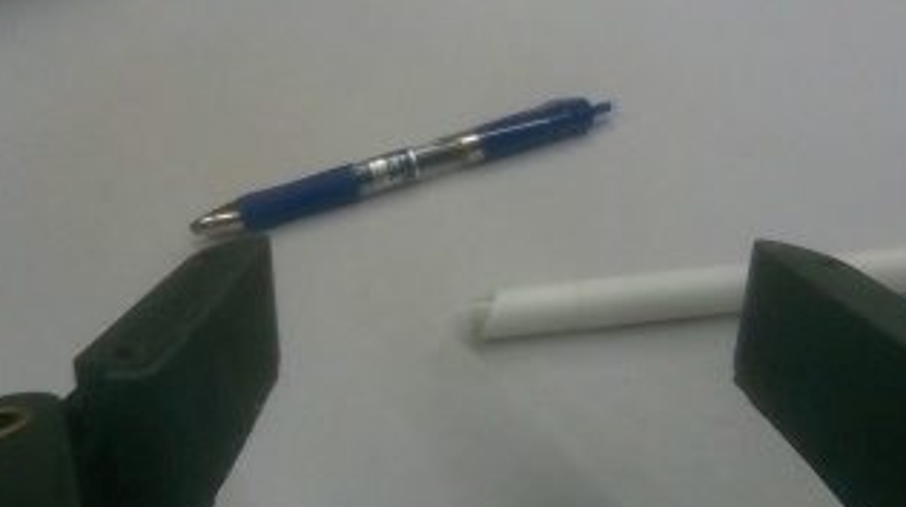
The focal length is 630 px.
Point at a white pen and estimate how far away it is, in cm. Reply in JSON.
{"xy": [617, 302], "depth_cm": 16.6}
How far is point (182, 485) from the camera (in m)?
0.067
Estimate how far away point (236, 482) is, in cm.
14.7
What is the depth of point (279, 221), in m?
0.203
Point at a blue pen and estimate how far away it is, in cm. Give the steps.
Pixel: (554, 121)
Endpoints: (194, 230), (608, 105)
Size in pixels = sqrt((608 - 194)^2 + (230 - 105)^2) = 432 px
True size: about 14.8 cm
Depth = focal length * true size / size in pixels = 630 * 14.8 / 432 = 21.6 cm
